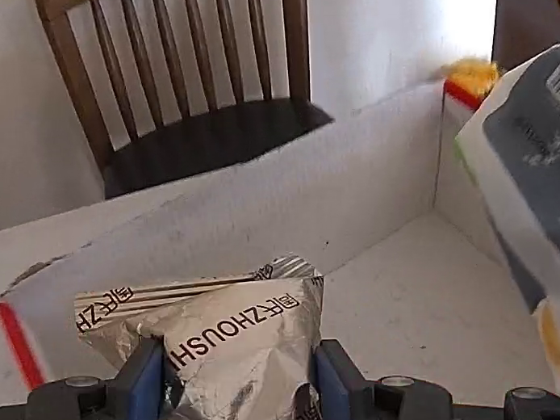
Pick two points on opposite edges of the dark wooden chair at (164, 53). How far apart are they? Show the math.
Real size: about 43.4 cm
Edge pixels: (63, 81), (307, 15)
Apparent size = sqrt((307 - 63)^2 + (81 - 15)^2) = 253 px
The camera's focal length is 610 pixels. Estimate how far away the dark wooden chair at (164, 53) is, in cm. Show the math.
Distance = focal length * real size / apparent size = 610 * 43.4 / 253 = 104.6 cm
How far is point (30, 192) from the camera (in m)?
1.202
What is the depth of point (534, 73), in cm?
18.0
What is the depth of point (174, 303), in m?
0.158
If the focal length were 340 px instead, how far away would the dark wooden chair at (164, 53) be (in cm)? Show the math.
Distance = focal length * real size / apparent size = 340 * 43.4 / 253 = 58.3 cm
